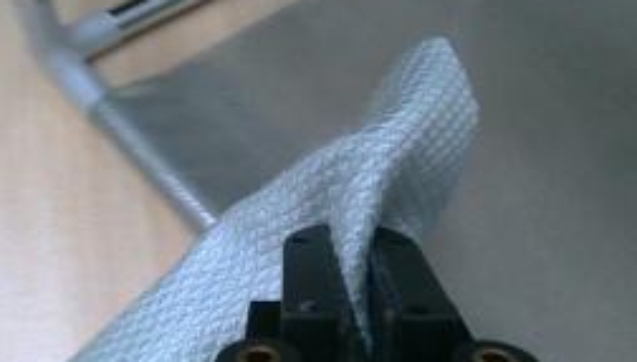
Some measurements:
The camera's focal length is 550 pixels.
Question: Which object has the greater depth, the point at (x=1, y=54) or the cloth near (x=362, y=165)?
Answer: point at (x=1, y=54)

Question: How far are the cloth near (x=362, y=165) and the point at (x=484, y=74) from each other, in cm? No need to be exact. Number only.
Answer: 12

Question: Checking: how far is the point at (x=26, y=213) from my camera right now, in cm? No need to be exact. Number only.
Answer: 15

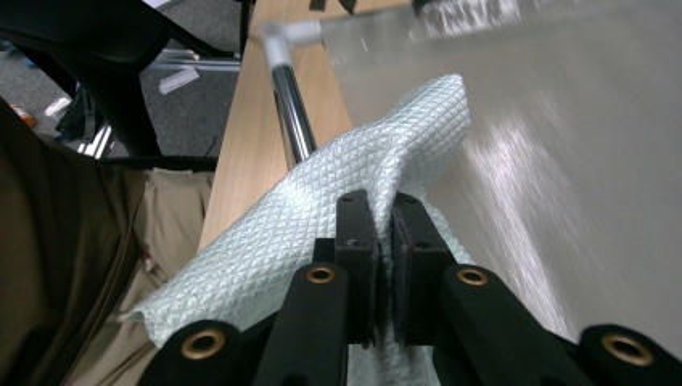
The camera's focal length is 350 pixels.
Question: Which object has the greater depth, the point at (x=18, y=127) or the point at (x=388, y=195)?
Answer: point at (x=18, y=127)

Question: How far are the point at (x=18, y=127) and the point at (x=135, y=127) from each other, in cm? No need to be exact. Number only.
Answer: 19

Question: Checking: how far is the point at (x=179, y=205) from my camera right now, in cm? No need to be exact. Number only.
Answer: 42

